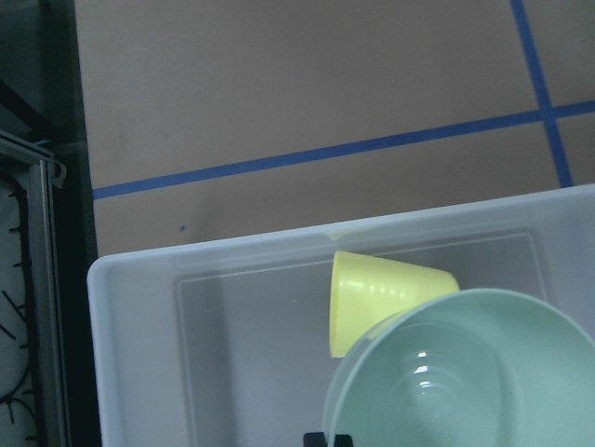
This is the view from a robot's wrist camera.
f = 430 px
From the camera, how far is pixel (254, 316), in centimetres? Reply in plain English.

Estimated at 35.7 centimeters.

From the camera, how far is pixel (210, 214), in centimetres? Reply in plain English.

Estimated at 37.5 centimeters.

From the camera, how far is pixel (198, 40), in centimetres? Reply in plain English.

Estimated at 39.9 centimeters.

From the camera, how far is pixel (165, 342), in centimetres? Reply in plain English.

Estimated at 35.9 centimeters.

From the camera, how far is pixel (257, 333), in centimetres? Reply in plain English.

Estimated at 35.5 centimeters.

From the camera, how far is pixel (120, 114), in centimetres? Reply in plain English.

Estimated at 40.0 centimeters.

